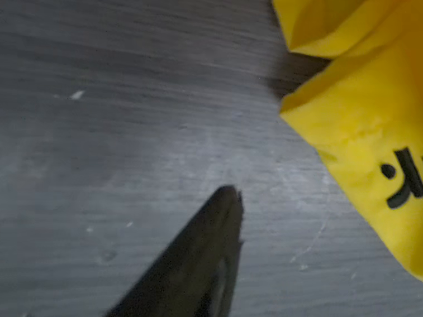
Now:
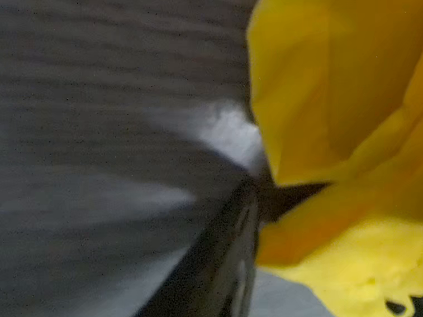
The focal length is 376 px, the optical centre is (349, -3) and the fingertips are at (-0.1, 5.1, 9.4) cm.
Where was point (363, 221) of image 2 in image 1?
[348, 77]
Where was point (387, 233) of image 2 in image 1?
[366, 88]
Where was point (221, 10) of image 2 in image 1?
out of view
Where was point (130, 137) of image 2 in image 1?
[204, 18]
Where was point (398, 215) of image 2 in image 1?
[373, 76]
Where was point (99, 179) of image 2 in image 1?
[187, 44]
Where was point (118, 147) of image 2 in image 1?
[198, 23]
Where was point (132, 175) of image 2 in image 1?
[204, 45]
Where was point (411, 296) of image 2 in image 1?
[394, 151]
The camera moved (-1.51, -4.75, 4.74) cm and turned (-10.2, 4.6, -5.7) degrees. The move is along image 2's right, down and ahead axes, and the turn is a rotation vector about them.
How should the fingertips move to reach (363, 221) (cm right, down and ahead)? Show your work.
Match in image 1: (348, 77)
Lens distortion: small
With the camera's turn undone = (348, 77) rotated by (10.2, -4.6, 5.7) degrees = (314, 7)
Shift in y = 7 - 221 = -214 px
Pixels from centre = 7 - (-3) = 10 px
Depth = (focal length · move down - pixels from centre · move ahead) / shift = (376 · (-4.75) - 10 · 4.74) / (-214) = (-1786 - 47.4) / (-214) = -1833.4 / (-214) = 8.6 cm
Right of the camera ≈ 0.3 cm
Down from the camera ≈ 4.8 cm
From the fingertips = (right, down, depth) - fingertips = (0.3, 4.8, 8.6) - (-0.1, 5.1, 9.4) = (0.4, -0.3, -0.8) cm
Between the fingers? yes
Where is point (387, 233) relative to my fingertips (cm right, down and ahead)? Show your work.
Match in image 1: (366, 88)
Lens distortion: small
With the camera's turn undone = (366, 88) rotated by (10.2, -4.6, 5.7) degrees = (330, 19)
Shift in y = 19 - 233 = -214 px
Pixels from centre = 19 - (-3) = 22 px
Depth = (focal length · move down - pixels from centre · move ahead) / shift = (376 · (-4.75) - 22 · 4.74) / (-214) = (-1786 - 104.28) / (-214) = -1890.28 / (-214) = 8.8 cm
Right of the camera ≈ 0.9 cm
Down from the camera ≈ 5.2 cm
From the fingertips = (right, down, depth) - fingertips = (0.9, 5.2, 8.8) - (-0.1, 5.1, 9.4) = (1.0, 0.1, -0.6) cm
Between the fingers? yes
